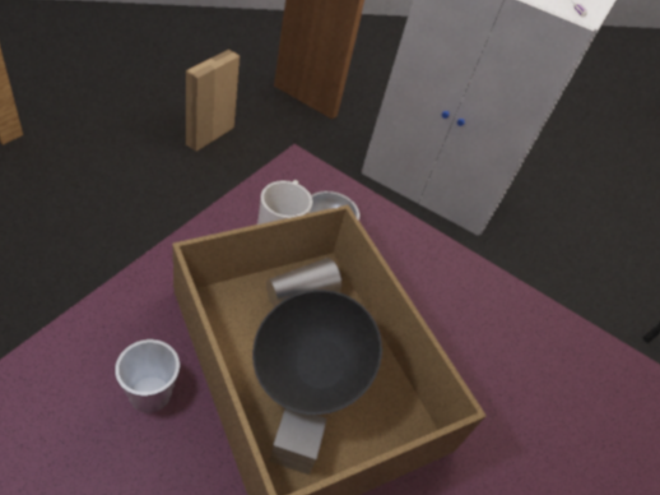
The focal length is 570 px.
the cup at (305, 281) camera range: 91.9 cm
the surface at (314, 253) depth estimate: 101.9 cm
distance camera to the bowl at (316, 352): 84.8 cm
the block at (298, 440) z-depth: 74.8 cm
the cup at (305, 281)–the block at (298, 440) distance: 26.1 cm
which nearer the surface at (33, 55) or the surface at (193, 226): The surface at (193, 226)
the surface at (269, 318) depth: 82.2 cm
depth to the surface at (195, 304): 78.4 cm
